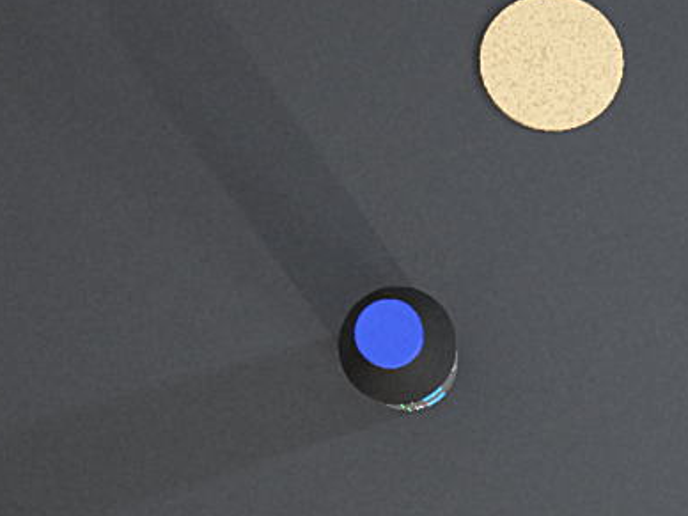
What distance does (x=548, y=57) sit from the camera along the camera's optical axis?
63.8 centimetres

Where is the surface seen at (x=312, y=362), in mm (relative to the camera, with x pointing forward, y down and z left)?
(625, 66, 19)

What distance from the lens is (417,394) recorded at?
48.2 cm

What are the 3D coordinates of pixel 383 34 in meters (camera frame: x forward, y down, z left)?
(0.659, -0.151, -0.027)

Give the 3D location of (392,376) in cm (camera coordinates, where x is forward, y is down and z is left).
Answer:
(46.4, 5.6, -2.3)

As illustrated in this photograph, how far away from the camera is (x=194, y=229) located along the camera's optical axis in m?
0.650

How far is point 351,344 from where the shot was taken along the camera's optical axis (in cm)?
47.5

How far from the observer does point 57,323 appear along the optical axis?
64.9 centimetres

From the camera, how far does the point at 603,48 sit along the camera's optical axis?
0.635 m

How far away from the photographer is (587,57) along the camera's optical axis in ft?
2.083

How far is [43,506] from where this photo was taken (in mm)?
629

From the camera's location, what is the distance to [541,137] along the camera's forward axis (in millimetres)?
633
